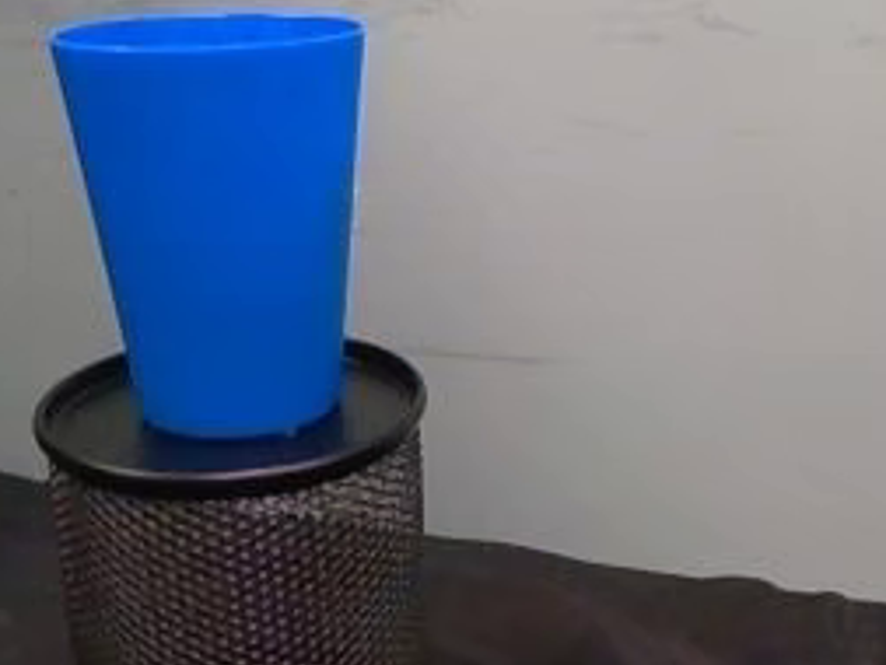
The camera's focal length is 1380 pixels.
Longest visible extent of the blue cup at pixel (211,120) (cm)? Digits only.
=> 9.3
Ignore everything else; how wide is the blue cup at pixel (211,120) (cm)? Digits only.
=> 5.0
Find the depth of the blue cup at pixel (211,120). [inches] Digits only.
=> 10.1
